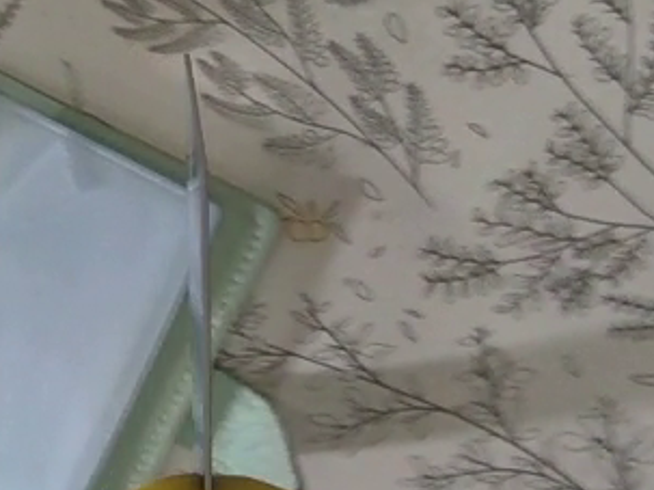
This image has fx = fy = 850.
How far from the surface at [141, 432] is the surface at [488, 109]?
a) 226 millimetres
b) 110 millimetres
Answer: b
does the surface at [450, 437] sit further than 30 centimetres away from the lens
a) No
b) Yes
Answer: a
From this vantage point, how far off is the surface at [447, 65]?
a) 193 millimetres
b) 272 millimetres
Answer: a
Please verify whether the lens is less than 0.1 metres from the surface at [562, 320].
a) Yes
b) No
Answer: b
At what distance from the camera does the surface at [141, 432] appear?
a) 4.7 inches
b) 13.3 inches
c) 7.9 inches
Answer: c
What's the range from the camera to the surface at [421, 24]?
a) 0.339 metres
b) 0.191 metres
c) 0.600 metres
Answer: b
